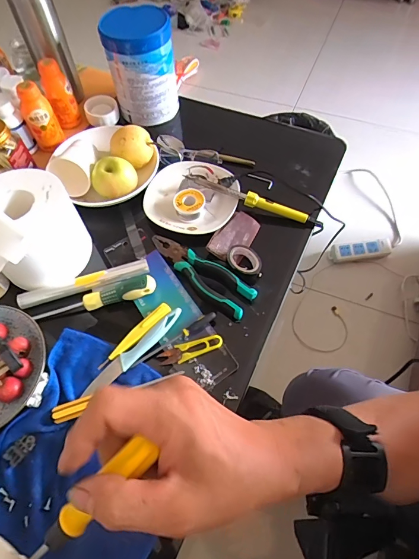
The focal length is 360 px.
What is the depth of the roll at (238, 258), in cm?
57.6
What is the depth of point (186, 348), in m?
0.51
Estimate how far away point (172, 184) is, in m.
0.63
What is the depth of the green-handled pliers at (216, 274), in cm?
57.4
